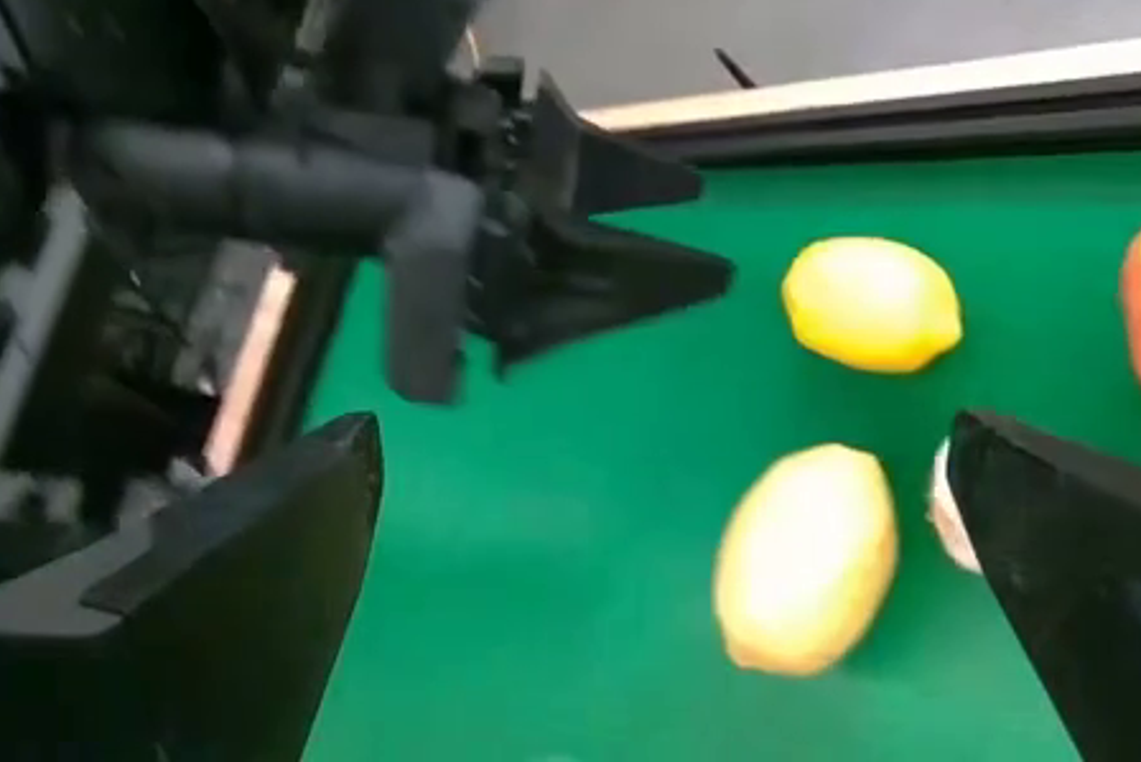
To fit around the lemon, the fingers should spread 61 millimetres.
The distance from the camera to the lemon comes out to 286 millimetres.
